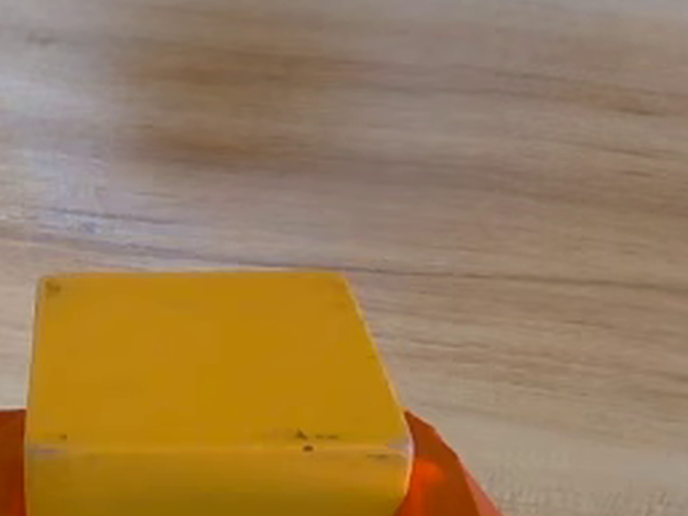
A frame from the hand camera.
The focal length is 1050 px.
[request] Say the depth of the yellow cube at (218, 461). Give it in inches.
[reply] 4.5
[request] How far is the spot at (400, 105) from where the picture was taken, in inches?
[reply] 8.6
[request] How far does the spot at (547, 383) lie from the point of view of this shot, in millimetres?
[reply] 245
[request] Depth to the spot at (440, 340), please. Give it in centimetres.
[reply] 23.8
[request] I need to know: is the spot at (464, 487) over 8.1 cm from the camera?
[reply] Yes.
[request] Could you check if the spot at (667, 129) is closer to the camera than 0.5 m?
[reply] Yes.
